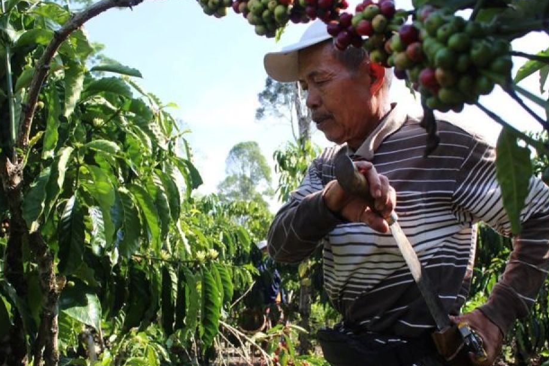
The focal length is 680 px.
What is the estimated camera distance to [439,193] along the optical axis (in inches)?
62.1

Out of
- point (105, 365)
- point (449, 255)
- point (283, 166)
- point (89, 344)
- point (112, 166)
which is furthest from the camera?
point (283, 166)

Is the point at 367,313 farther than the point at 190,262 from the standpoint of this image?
No

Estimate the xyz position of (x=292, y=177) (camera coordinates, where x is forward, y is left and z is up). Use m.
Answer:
(8.07, -0.22, 0.06)

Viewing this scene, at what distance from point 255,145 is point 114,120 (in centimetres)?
4701

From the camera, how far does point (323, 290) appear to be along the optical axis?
7689 mm

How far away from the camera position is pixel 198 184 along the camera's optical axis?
2461 mm

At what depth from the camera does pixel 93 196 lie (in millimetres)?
1854

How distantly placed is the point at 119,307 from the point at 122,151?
1.89 ft

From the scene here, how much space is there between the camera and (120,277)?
2.40 m

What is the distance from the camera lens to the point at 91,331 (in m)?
3.92

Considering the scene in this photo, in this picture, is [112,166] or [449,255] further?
[112,166]

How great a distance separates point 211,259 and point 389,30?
7.30 feet

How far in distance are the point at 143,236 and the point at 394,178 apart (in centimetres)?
94

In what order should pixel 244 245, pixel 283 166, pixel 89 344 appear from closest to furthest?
1. pixel 89 344
2. pixel 244 245
3. pixel 283 166

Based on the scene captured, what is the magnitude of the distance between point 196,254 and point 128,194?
817 millimetres

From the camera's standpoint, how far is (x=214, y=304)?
2.57 metres

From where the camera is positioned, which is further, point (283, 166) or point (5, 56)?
point (283, 166)

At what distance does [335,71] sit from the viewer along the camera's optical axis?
5.28 ft

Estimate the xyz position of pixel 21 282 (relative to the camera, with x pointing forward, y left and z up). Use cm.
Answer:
(207, 77, -30)

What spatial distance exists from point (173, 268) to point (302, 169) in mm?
5325

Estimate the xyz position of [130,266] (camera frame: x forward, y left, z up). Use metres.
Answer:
(2.46, 0.52, -0.30)

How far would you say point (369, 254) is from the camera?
1.60 m
